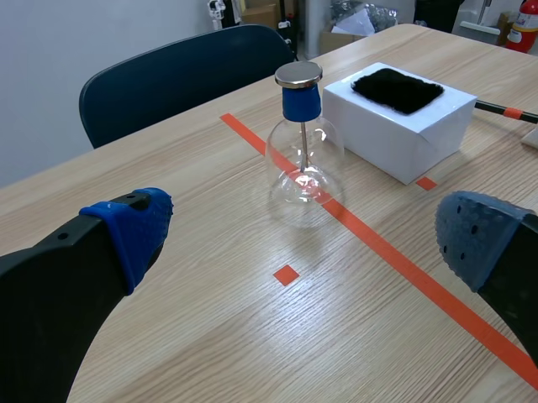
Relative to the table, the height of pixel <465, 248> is two hundred fourteen millimetres.
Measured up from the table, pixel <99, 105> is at thirty-nine millimetres.
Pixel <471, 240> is two hundred seventeen millimetres above the table.
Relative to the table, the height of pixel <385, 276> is zero millimetres.
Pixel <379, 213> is zero millimetres above the table.
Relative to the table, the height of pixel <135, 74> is fifty-eight millimetres.
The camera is two hundred ninety-five millimetres above the table.
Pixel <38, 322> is two hundred thirty-eight millimetres above the table.
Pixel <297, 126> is ninety-eight millimetres above the table.
